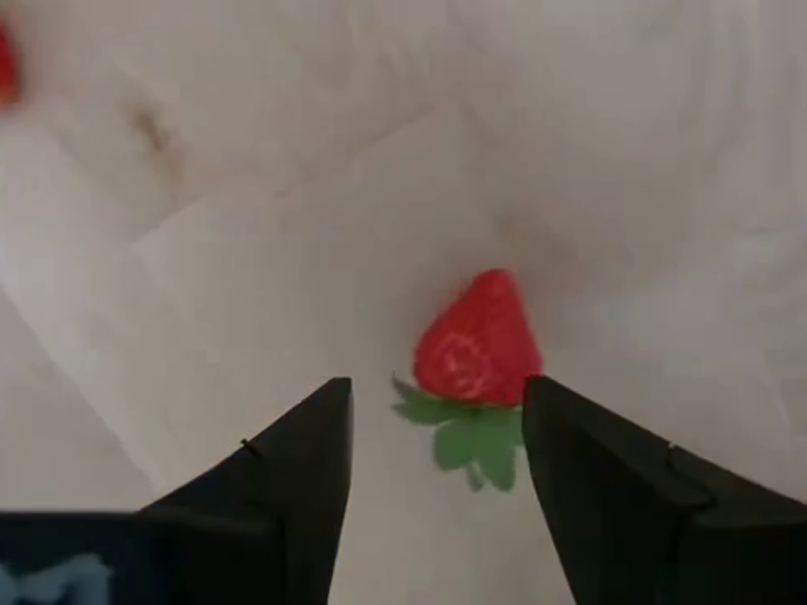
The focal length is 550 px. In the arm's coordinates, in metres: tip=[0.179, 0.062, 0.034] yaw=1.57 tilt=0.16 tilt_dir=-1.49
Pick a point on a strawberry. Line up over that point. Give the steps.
Strawberry: at (478, 341)
Spot straight below the gripper: (445, 347)
Gap right in the picture: about 0.008 m
Gap up in the picture: about 0.002 m
Picture right, in the arm's axes = (cos(yaw), sin(yaw)) = (cos(1.57), sin(1.57)) = (0.001, 1.000)
Picture up, in the arm's axes = (-sin(yaw), cos(yaw)) = (-1.000, 0.001)
Move = gap right * picture right + gap up * picture up = 0.008 * (0.001, 1.000) + 0.002 * (-1.000, 0.001) = (-0.002, 0.008) m
Target = tip + move = (0.179, 0.062) + (-0.002, 0.008) = (0.177, 0.070) m
Distance to move = sqrt((-0.002)^2 + 0.008^2) = 0.008 m
Lined up before moving (within 0.02 m)? 0.008 < 0.02, so yes
